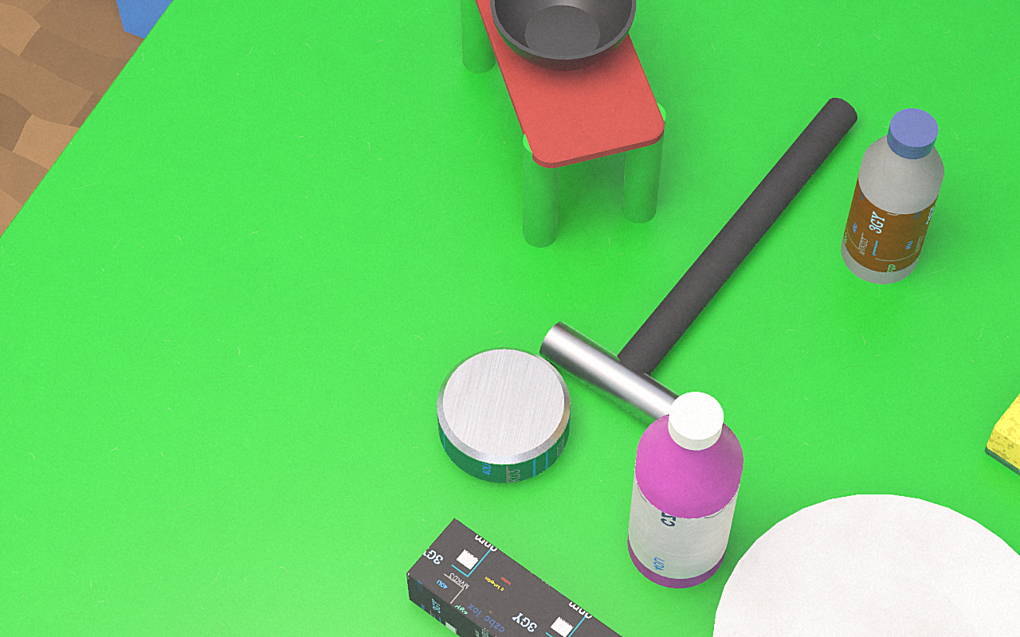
**Nearer to camera: pixel column 135, row 193, or the bottle at column 684, row 493?**
The bottle at column 684, row 493

**between pixel column 284, row 322 and pixel column 87, row 57 which is further from camera**
Pixel column 87, row 57

**Is pixel column 786, row 17 nearer the camera than the can at column 504, row 415, or is it the reverse?**
The can at column 504, row 415

**What's the distance to pixel column 508, row 87 from the camera position?**
1.32 metres

